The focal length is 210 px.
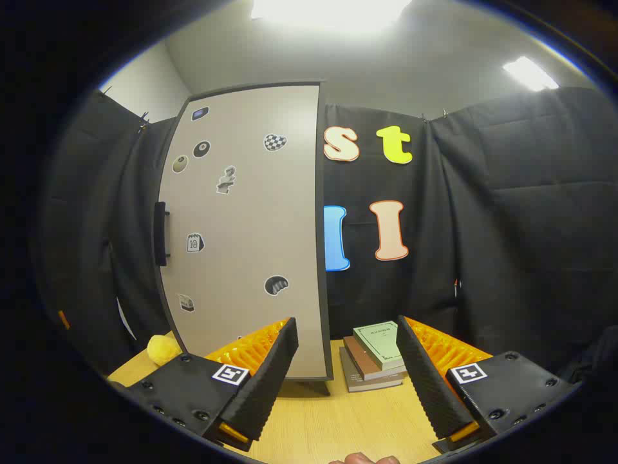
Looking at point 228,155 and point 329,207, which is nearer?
point 228,155

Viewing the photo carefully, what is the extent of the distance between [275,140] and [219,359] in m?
0.415

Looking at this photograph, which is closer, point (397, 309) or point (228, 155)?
point (228, 155)

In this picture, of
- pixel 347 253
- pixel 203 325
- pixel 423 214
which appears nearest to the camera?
pixel 203 325

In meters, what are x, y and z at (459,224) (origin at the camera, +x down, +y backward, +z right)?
(-0.040, -0.692, 0.626)

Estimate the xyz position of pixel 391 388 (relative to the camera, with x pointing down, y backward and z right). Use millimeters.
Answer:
(560, -426, 226)

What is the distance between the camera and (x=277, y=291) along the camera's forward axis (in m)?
0.375

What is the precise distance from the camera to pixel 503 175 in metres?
0.500

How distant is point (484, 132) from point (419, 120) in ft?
1.511

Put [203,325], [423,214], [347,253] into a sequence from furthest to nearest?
[347,253] → [423,214] → [203,325]

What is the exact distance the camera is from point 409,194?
0.990 m

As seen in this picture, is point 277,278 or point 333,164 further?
point 333,164

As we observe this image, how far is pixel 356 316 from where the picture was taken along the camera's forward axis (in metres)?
1.047

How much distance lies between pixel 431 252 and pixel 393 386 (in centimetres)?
67.5

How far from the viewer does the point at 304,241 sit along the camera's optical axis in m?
0.376

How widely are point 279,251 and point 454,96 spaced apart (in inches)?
58.94

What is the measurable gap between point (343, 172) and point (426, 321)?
99.2cm

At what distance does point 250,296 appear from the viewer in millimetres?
376

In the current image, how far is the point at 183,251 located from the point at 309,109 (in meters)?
0.433

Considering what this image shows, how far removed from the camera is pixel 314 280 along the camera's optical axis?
374mm

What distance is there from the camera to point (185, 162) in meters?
0.384

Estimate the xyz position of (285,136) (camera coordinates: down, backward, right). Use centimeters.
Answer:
(-21.9, -38.1, -5.6)

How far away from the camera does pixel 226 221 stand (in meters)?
0.379
